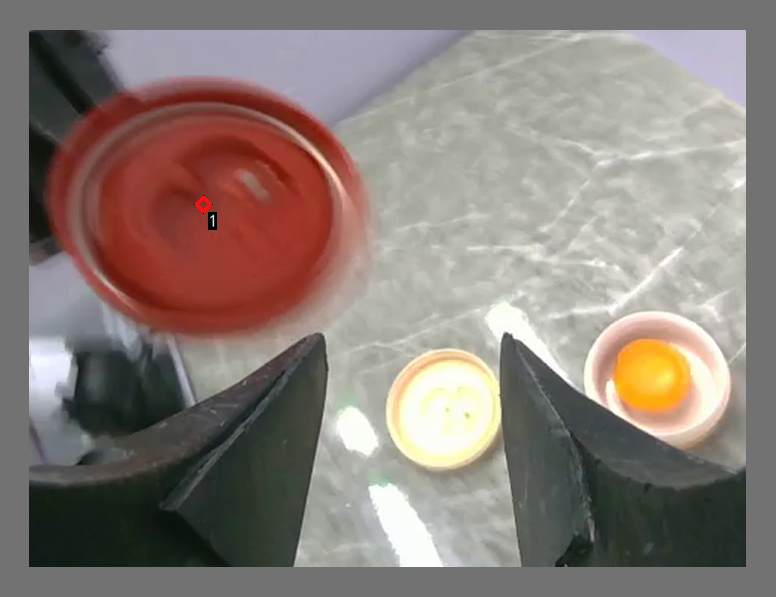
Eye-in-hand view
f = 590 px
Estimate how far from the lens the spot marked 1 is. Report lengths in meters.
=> 0.243 m
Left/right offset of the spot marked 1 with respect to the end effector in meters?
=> left by 0.089 m
